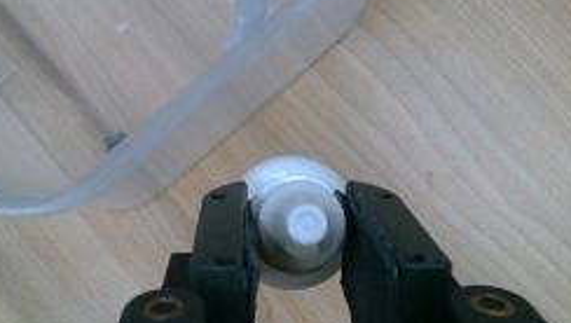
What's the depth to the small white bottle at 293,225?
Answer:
9 centimetres
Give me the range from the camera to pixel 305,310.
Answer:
24 centimetres
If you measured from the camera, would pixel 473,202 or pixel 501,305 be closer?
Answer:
pixel 501,305
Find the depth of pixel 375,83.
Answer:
25 centimetres
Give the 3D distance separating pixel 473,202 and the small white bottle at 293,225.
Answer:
18 centimetres
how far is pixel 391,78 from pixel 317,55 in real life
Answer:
4 centimetres
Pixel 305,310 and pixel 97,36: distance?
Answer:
17 centimetres
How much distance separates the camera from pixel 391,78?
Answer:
25 centimetres
